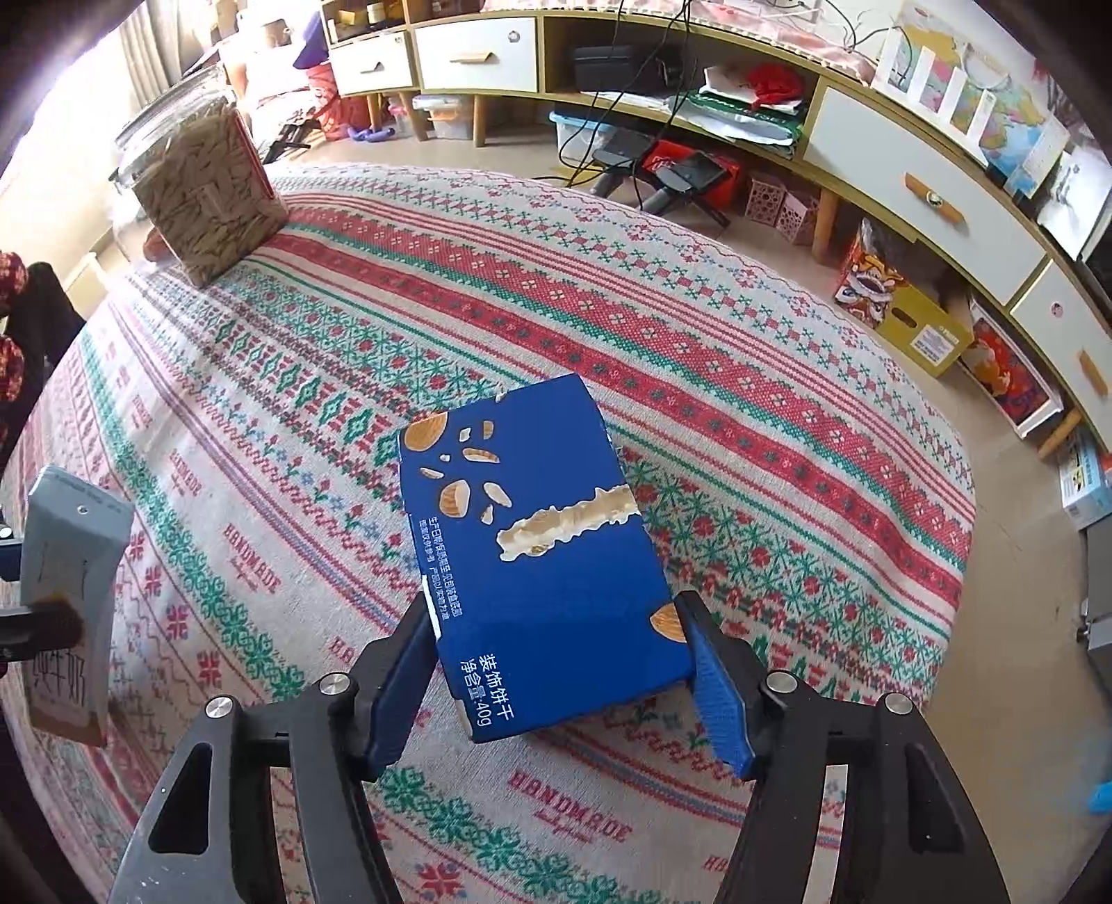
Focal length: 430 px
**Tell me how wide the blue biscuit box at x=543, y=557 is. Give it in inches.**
2.2 in.

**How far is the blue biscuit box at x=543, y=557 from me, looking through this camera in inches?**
4.0 in.

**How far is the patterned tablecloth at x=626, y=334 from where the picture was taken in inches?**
6.2 in.

